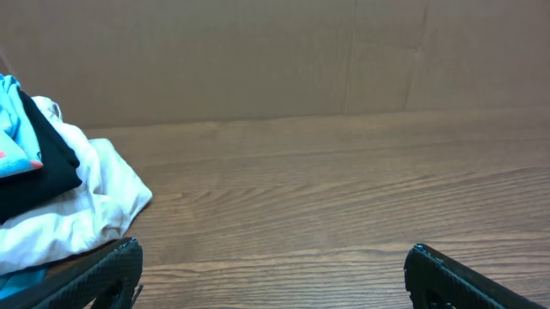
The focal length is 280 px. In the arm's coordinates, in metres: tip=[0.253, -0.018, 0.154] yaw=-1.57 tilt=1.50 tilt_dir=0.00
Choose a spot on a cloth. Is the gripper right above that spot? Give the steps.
Cloth: at (84, 218)
Where the gripper would land: below the image
Error right in the image ≈ -0.200 m
Error up in the image ≈ 0.152 m
Image right, in the arm's axes = (cos(yaw), sin(yaw)) = (cos(-1.57), sin(-1.57)) = (0.001, -1.000)
Image up, in the arm's axes = (-sin(yaw), cos(yaw)) = (1.000, 0.001)
Move = error right * image right + error up * image up = -0.200 * (0.001, -1.000) + 0.152 * (1.000, 0.001) = (0.152, 0.200) m
New position = tip + move = (0.253, -0.018) + (0.152, 0.200) = (0.405, 0.182) m
Length of the move = sqrt(0.152^2 + 0.200^2) = 0.251 m
Lined up (within 0.02 m)? 0.251 >= 0.02, so no
